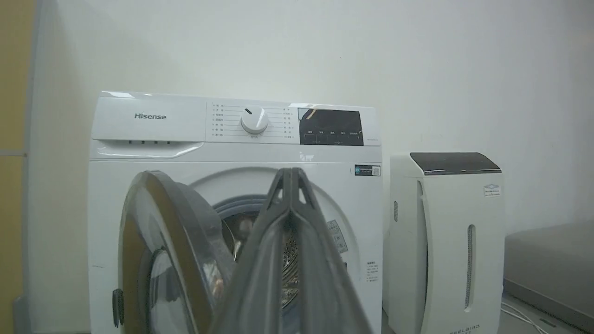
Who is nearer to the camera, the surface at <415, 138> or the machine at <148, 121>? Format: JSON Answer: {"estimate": "machine at <148, 121>"}
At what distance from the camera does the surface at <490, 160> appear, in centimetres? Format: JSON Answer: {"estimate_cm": 82.3}
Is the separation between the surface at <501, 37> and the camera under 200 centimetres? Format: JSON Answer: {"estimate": true}
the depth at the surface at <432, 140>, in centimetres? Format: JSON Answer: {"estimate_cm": 113.3}
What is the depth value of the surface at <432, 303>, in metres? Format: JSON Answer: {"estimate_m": 0.758}
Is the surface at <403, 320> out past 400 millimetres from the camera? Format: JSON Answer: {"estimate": true}
